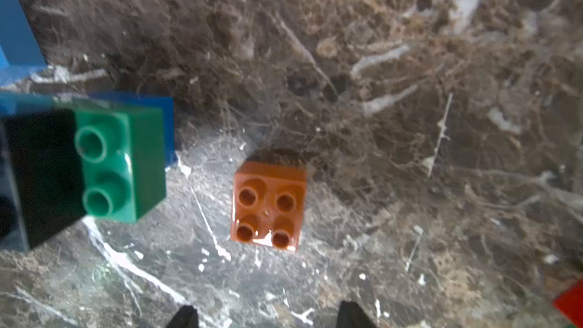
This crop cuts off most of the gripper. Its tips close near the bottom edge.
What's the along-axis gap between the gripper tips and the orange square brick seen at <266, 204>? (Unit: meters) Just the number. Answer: 0.035
